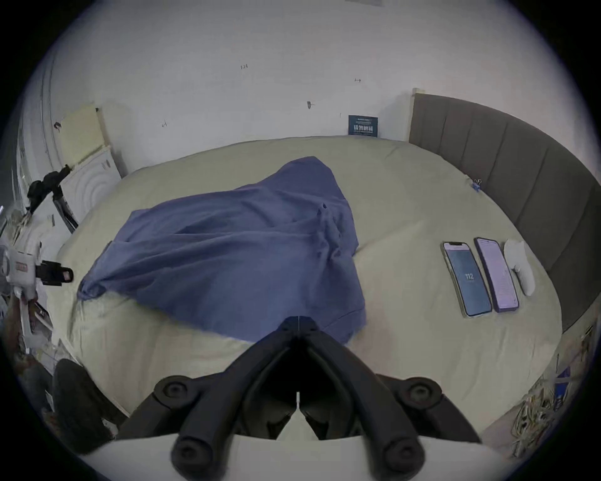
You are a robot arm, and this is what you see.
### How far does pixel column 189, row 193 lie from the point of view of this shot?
From where the picture was taken, pixel column 189, row 193 is about 45.4 cm away.

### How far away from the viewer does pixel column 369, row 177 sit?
The distance from the camera to pixel column 369, row 177 is 43.0 cm.

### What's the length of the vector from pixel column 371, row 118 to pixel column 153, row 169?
The distance of pixel column 371, row 118 from pixel column 153, row 169 is about 140.0 cm.

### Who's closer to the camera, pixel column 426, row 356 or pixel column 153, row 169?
In the depth comparison of pixel column 426, row 356 and pixel column 153, row 169, the closer one is pixel column 426, row 356.

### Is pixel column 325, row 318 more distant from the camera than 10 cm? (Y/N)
Y

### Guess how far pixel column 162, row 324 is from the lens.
Seen from the camera, pixel column 162, row 324 lies at a depth of 19.1 cm.

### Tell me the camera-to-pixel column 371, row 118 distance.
From where the picture was taken, pixel column 371, row 118 is about 80.8 cm away.

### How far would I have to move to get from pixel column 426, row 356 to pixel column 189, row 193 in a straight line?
The segment joining pixel column 426, row 356 and pixel column 189, row 193 has a length of 63.5 cm.

